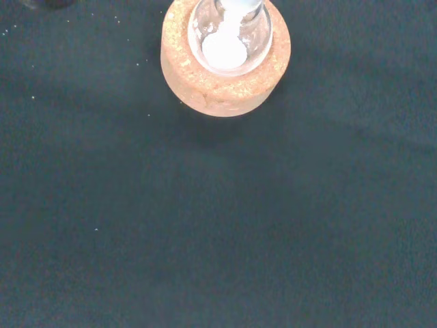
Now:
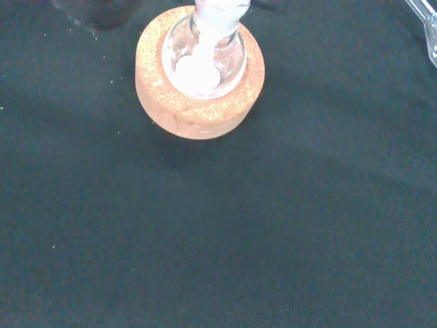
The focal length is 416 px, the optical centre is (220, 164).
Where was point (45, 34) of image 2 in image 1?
[67, 19]
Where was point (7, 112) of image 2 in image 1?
[39, 101]
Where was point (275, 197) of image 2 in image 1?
[305, 170]
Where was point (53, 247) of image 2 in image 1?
[96, 229]
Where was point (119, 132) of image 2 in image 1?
[148, 115]
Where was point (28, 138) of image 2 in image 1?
[61, 125]
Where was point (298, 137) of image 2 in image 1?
[325, 109]
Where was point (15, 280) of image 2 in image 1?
[62, 264]
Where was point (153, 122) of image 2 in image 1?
[181, 102]
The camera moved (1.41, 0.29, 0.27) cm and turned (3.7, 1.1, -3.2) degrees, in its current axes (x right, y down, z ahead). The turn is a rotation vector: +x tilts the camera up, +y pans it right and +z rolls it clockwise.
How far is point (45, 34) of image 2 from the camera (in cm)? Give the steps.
In image 1: (67, 19)
Lens distortion: small
Corrected for the turn = (67, 19) rotated by (-3.7, -1.1, 3.2) degrees = (69, 39)
Shift in x = 69 − 45 = 24 px
Pixels from centre = 69 − 220 = -151 px
Depth = (focal length × move right − pixels from centre × move ahead) ÷ shift = (416 × 1.41 − (-151) × 0.27) ÷ 24 = (586.56 − (-40.77)) ÷ 24 = 627.33 ÷ 24 = 26.1 cm
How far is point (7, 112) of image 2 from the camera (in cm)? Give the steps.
In image 1: (39, 101)
Lens distortion: small
Corrected for the turn = (39, 101) rotated by (-3.7, -1.1, 3.2) degrees = (34, 118)
Shift in x = 34 − 7 = 27 px
Pixels from centre = 34 − 220 = -186 px
Depth = (focal length × move right − pixels from centre × move ahead) ÷ shift = (416 × 1.41 − (-186) × 0.27) ÷ 27 = (586.56 − (-50.22)) ÷ 27 = 636.78 ÷ 27 = 23.6 cm
